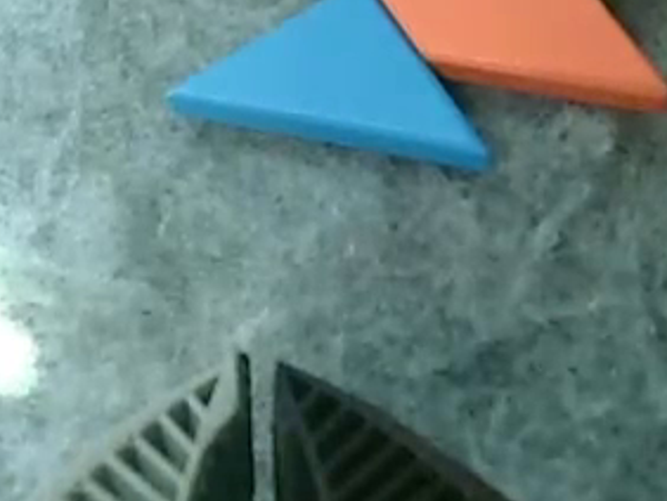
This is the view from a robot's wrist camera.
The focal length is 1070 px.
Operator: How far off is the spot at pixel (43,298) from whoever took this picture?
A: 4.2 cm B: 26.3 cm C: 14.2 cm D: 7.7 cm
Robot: C
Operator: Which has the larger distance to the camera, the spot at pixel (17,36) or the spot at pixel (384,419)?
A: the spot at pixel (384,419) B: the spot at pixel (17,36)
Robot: B
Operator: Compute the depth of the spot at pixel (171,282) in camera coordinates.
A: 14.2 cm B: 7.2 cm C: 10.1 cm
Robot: A
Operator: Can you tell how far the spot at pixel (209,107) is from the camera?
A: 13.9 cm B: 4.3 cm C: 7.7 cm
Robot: A
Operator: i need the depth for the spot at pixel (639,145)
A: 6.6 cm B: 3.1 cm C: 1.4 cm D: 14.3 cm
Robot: D
